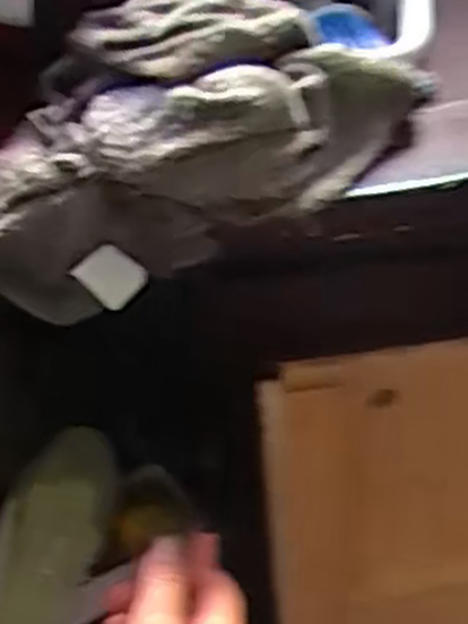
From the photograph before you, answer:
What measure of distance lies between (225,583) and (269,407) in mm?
137

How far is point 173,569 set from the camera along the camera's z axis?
41.8cm

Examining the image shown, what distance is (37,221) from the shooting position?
0.44 metres

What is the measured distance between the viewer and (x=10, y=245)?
445mm

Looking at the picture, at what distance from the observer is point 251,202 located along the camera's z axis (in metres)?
0.43

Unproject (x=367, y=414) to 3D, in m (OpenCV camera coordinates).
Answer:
(0.088, 0.067, 0.576)

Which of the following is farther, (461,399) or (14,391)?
(14,391)

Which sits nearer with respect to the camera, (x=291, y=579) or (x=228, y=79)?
(x=228, y=79)

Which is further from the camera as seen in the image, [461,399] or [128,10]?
[461,399]

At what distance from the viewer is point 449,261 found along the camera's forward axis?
0.58 meters

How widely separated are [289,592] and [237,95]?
0.37 m

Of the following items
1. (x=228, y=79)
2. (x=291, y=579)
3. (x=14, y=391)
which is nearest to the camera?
(x=228, y=79)

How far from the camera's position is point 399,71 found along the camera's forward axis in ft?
1.62

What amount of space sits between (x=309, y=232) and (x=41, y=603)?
1.493ft

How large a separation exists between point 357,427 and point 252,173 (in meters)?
0.22

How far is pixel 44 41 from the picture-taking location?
51.5cm

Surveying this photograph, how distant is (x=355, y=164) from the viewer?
461 millimetres

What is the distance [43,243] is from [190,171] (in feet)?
0.27

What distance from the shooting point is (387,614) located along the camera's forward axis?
65.8 centimetres

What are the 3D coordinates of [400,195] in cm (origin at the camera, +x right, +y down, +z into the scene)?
(8.7, -6.0, 46.7)

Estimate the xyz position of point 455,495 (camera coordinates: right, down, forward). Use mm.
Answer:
(158, 131, 621)

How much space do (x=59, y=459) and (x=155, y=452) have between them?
0.453ft

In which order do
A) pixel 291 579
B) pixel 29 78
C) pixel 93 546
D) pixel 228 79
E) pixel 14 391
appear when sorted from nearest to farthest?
1. pixel 228 79
2. pixel 29 78
3. pixel 291 579
4. pixel 93 546
5. pixel 14 391
